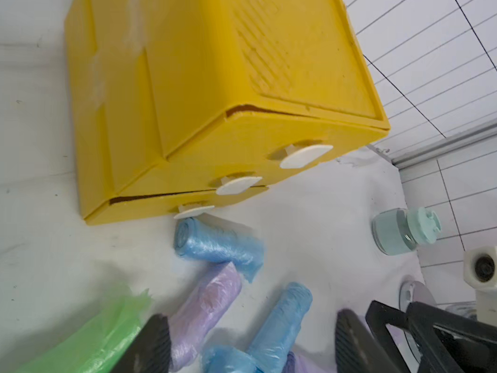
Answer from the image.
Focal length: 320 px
Q: Which way should I jog the tool to line it up with the light blue crinkly plastic roll at pixel (228, 365), left or right?
[A] right
[B] left
A: [B] left
Q: For the tool to point directly at the light blue crinkly plastic roll at pixel (228, 365), does it move up or down in the camera picture?
[A] up
[B] down
A: [B] down
Q: Is the light blue crinkly plastic roll at pixel (228, 365) still farther away than 20 cm along the line the tool tip is pointing?
[A] No
[B] Yes
A: [A] No
